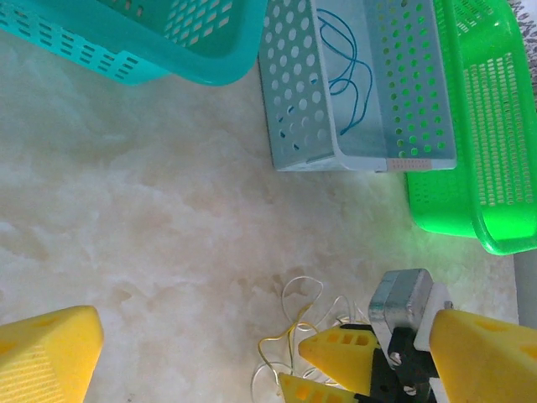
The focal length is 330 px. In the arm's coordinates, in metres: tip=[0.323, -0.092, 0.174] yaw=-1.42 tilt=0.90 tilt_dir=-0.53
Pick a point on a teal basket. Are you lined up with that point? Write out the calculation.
Teal basket: pixel (131, 41)
Where the gripper would land, going straight down: (115, 293)
Error right in the picture: about -0.031 m (measured in the arm's xy plane; from this camera angle, the point appears right of the landing spot)
Error up in the picture: about 0.108 m
Picture right, in the arm's axes = (cos(yaw), sin(yaw)) = (cos(-1.42), sin(-1.42)) = (0.150, -0.989)
Picture up, in the arm's axes = (-sin(yaw), cos(yaw)) = (0.989, 0.150)
Move = error right * picture right + error up * picture up = -0.031 * (0.150, -0.989) + 0.108 * (0.989, 0.150) = (0.102, 0.047) m
Target = tip + move = (0.323, -0.092) + (0.102, 0.047) = (0.425, -0.045) m
Distance to move = sqrt(0.102^2 + 0.047^2) = 0.112 m
Lined up (within 0.02 m)? 0.112 >= 0.02, so no
